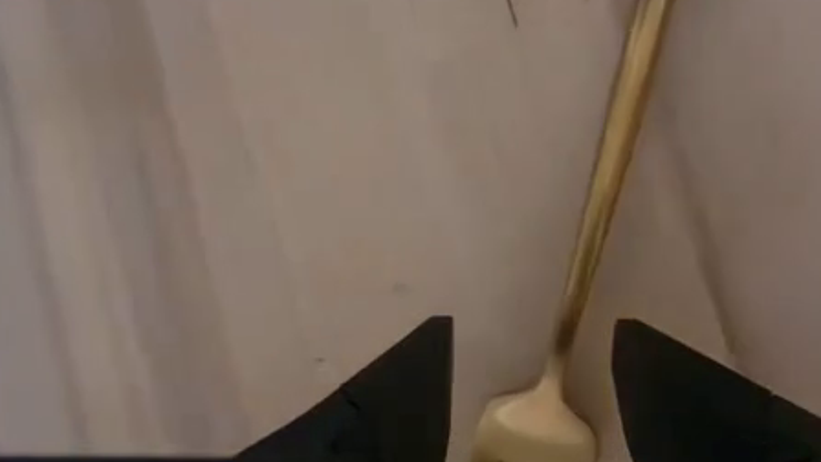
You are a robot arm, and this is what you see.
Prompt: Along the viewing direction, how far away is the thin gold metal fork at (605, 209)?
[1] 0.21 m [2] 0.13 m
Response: 2

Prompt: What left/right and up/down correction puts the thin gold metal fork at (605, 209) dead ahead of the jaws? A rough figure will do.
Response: Right 0.02 m, then up 0.02 m

